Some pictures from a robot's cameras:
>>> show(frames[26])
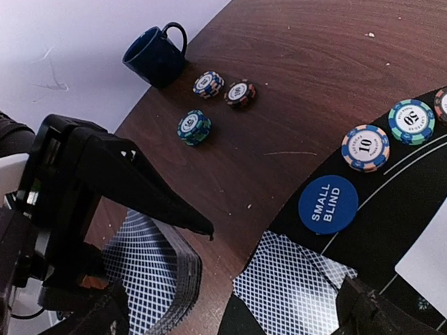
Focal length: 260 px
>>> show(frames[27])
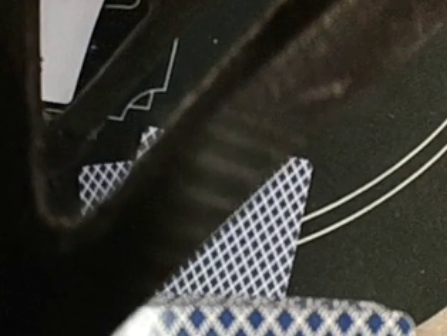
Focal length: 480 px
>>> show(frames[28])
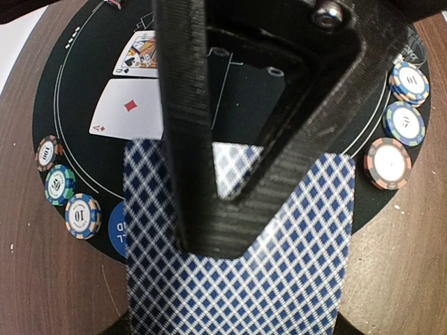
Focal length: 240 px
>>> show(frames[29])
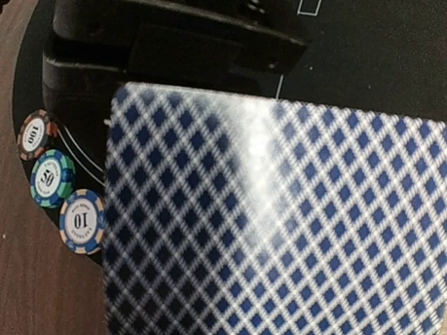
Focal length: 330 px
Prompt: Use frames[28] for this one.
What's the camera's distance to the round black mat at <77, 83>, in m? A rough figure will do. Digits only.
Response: 0.22

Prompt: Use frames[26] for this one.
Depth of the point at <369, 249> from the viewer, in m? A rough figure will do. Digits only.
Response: 0.16

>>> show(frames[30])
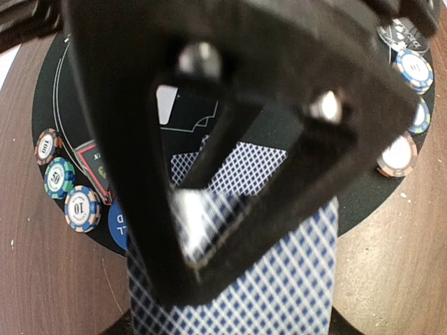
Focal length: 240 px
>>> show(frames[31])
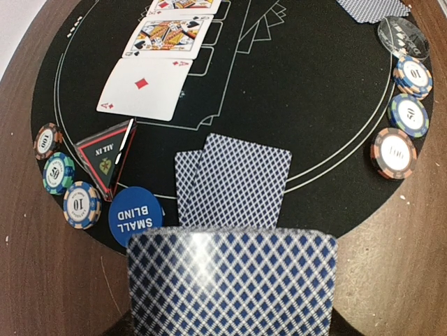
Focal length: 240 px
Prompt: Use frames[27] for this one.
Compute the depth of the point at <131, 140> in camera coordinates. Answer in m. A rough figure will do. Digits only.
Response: 0.18

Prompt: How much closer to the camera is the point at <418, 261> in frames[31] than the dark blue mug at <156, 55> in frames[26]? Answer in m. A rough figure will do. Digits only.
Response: 0.26

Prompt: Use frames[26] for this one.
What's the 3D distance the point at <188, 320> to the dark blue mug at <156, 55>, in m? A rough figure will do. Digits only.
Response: 0.39

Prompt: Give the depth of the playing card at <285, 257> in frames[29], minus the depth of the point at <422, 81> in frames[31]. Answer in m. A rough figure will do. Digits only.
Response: -0.10

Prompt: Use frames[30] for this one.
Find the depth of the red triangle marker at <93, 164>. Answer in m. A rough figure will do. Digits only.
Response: 0.18

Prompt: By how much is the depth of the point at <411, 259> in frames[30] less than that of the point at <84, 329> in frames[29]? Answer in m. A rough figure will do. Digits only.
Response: 0.05

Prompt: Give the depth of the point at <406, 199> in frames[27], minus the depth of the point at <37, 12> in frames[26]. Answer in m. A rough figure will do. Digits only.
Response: -0.19

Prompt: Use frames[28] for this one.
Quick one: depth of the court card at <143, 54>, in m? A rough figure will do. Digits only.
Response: 0.21

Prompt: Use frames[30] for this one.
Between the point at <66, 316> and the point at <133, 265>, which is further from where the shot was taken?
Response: point at <66, 316>

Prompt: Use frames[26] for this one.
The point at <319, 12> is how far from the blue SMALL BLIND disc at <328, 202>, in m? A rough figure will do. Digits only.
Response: 0.28

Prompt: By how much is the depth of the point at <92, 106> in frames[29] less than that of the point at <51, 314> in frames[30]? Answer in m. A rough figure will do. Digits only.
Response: 0.09

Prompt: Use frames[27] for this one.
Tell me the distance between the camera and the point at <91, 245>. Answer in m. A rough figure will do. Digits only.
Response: 0.05

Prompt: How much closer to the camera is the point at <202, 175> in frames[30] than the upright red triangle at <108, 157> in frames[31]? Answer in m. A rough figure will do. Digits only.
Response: 0.07

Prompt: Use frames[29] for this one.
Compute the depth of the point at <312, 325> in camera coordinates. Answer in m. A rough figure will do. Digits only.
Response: 0.05

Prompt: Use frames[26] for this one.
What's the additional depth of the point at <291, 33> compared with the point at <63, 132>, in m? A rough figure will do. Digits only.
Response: 0.21

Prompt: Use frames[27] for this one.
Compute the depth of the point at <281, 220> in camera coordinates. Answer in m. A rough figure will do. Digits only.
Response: 0.16

